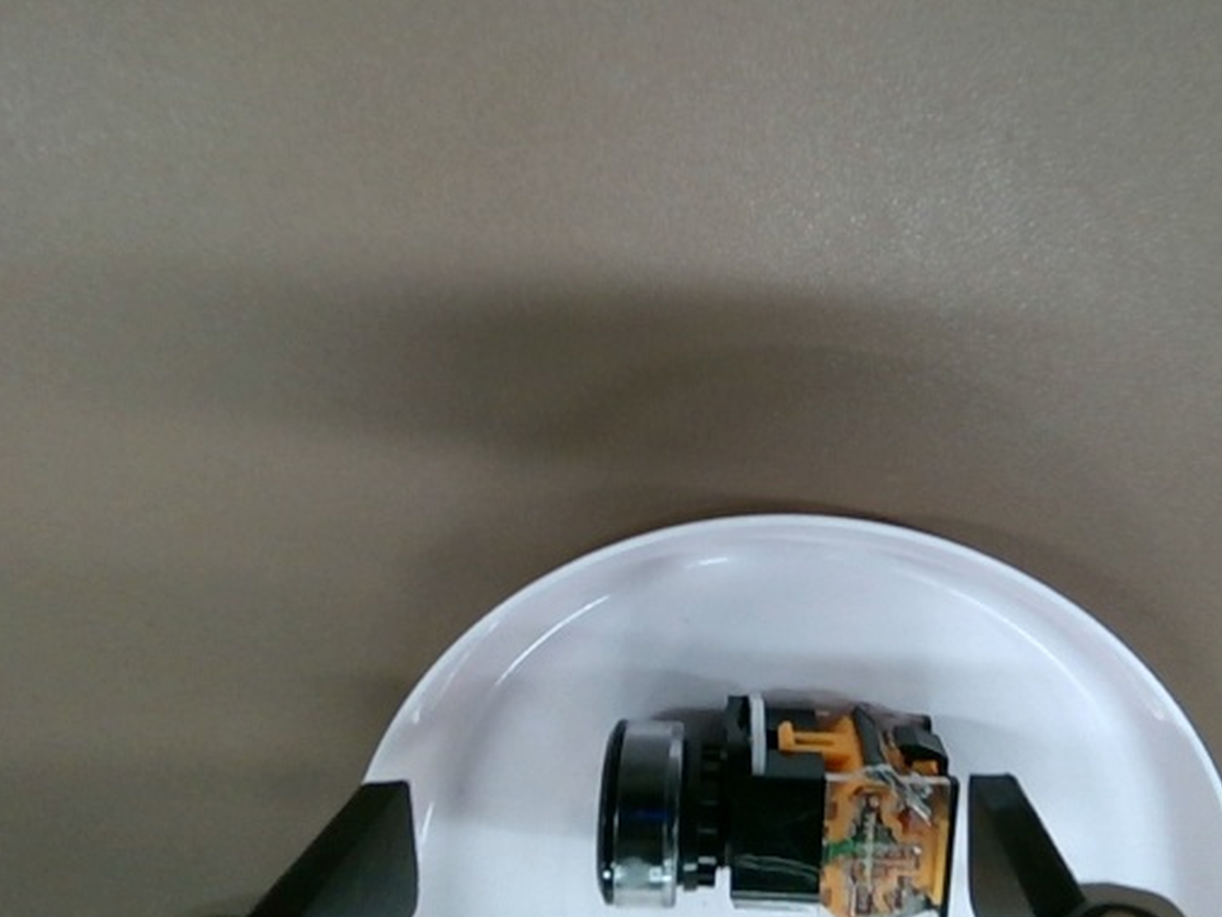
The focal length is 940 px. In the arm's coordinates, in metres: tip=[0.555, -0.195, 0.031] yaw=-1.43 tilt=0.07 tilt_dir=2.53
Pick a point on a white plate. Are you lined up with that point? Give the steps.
White plate: pixel (684, 617)
Spot straight below the gripper: (703, 730)
Gap right in the picture ≈ -0.004 m
Gap up in the picture ≈ 0.021 m
Picture right, in the arm's axes = (cos(yaw), sin(yaw)) = (cos(-1.43), sin(-1.43)) = (0.140, -0.990)
Picture up, in the arm's axes = (-sin(yaw), cos(yaw)) = (0.990, 0.140)
Move = gap right × picture right + gap up × picture up = -0.004 × (0.140, -0.990) + 0.021 × (0.990, 0.140) = (0.020, 0.007) m
Goal = tip + move = (0.555, -0.195) + (0.020, 0.007) = (0.575, -0.188) m
Distance to move = √(0.020² + 0.007²) = 0.021 m
Lined up (within 0.02 m)? 0.021 ≥ 0.02, so no
